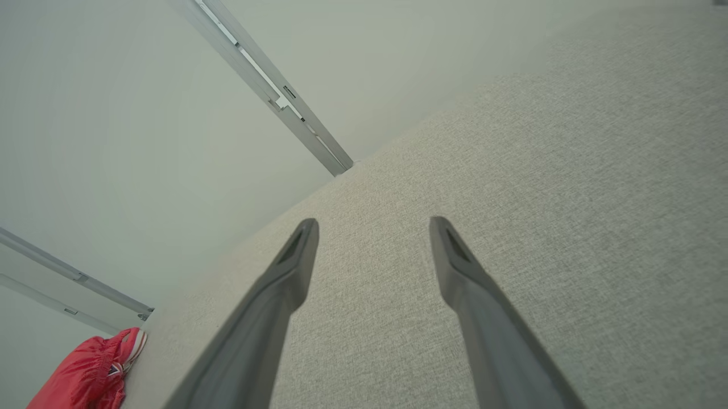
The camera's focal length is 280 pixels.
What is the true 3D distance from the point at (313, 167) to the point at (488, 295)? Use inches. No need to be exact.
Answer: My estimate is 30 inches.
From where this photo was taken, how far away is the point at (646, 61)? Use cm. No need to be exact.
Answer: Somewhere near 24 centimeters.
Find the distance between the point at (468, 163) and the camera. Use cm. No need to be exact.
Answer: I'd estimate 28 centimeters.
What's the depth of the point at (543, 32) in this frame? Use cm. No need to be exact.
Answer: Approximately 62 centimeters.
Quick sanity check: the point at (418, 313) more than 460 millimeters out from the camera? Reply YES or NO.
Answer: NO.
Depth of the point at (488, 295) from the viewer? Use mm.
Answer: Close to 73 millimeters.
